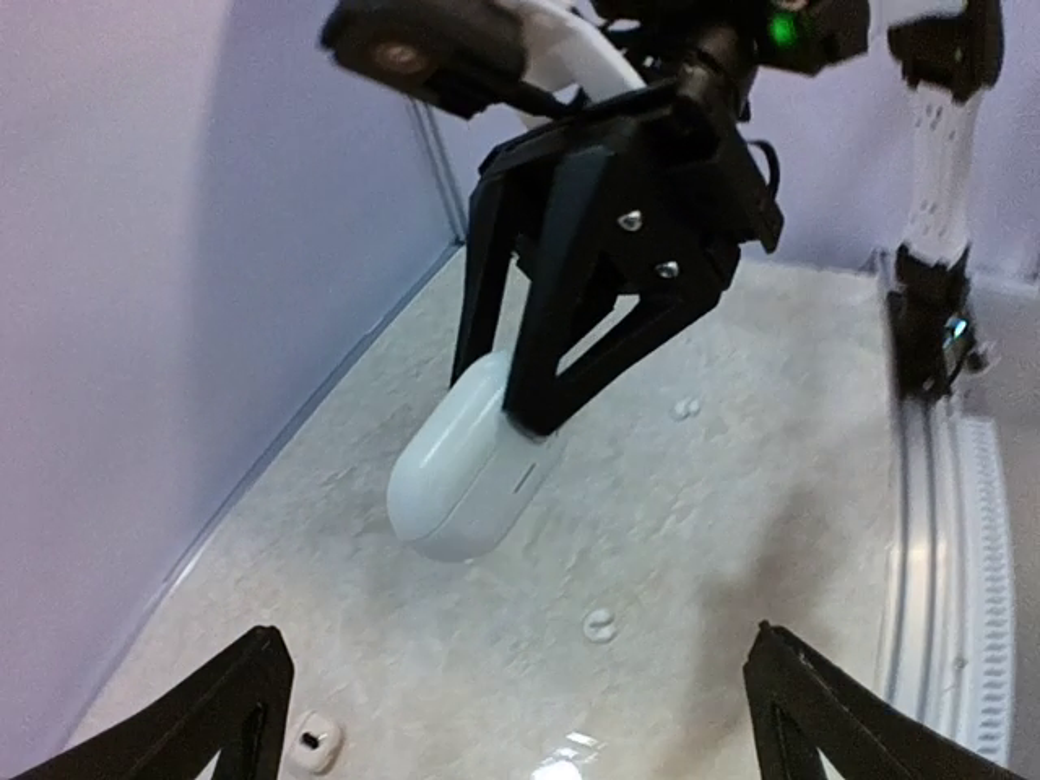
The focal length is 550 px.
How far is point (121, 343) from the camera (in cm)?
50.0
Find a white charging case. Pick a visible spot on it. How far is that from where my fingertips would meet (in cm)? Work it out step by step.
Where the fingertips would meet: at (516, 669), depth ~ 9.3 cm
White charging case: at (472, 470), depth ~ 14.3 cm
Ahead = object depth - fingertip depth = 14.3 - 9.3 = 5.0 cm
Right of the fingertips ~ -1.2 cm
Down from the fingertips ~ -3.0 cm
Straight-line distance = sqrt(ahead**2 + right**2 + down**2) = sqrt(5.0**2 + (-1.2)**2 + (-3.0)**2) = 6.0 cm
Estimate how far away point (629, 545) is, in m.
0.477
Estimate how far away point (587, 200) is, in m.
0.139
